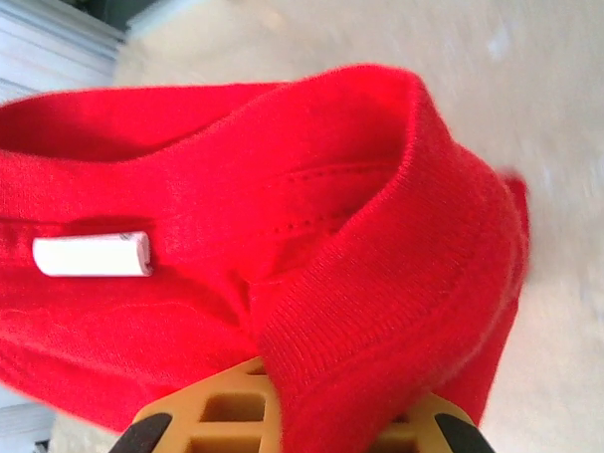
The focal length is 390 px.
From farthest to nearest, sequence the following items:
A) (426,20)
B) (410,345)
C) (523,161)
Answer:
1. (426,20)
2. (523,161)
3. (410,345)

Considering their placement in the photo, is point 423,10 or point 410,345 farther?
point 423,10

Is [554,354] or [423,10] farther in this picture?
[423,10]

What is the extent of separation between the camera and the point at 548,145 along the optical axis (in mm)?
207

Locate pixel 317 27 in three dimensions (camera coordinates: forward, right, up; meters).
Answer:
(0.340, 0.014, 0.174)

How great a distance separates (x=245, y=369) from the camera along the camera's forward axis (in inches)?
3.13

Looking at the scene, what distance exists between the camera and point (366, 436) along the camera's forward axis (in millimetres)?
59

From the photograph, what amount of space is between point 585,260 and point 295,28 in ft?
0.984

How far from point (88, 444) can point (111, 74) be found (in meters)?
0.606

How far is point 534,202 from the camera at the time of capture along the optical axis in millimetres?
208

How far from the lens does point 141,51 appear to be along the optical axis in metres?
0.599

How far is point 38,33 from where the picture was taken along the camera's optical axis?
0.628 metres

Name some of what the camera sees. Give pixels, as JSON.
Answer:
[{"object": "ribbed neckband", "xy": [403, 279]}, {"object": "white label", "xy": [92, 254]}]

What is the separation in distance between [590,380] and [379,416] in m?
0.178

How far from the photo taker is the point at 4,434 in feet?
2.110

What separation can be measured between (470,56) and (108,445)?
1.888ft

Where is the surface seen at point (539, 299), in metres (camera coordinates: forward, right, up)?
(0.200, 0.122, -0.037)

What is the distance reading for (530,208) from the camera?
8.23 inches
